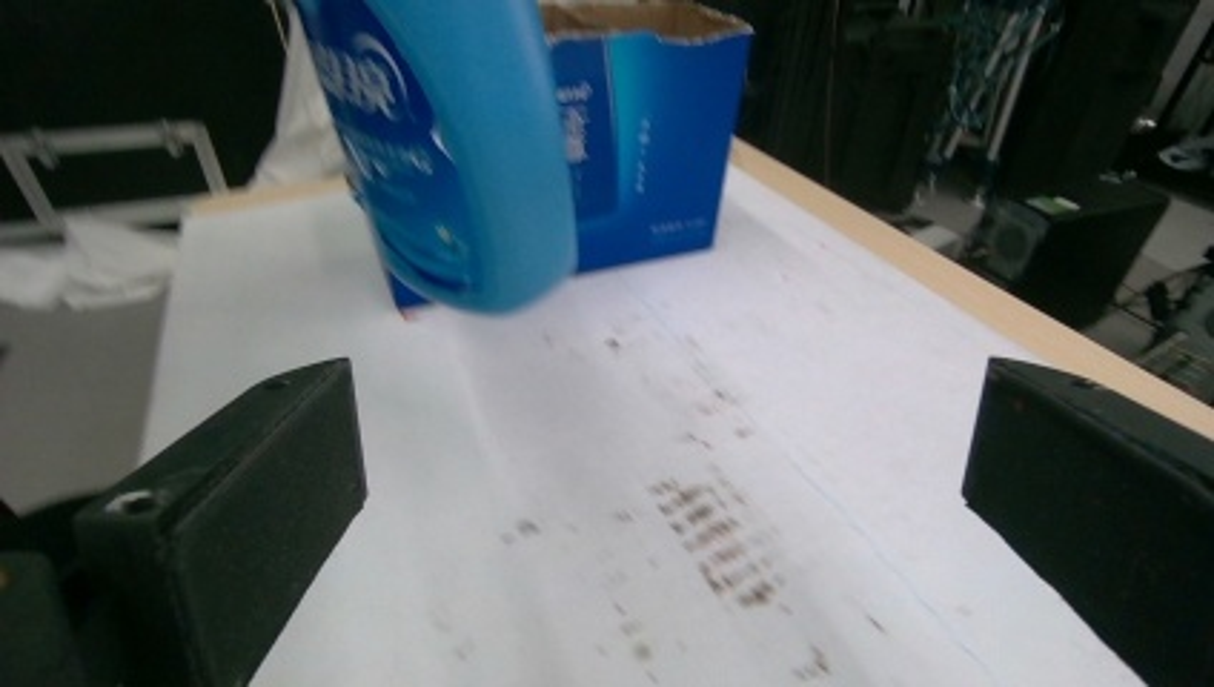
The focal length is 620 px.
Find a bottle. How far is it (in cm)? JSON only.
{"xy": [430, 64], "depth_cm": 14.4}
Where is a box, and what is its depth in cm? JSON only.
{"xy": [645, 58], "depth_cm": 37.9}
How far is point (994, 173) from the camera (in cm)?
217.4
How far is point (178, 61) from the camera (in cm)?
156.0
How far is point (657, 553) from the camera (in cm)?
27.2
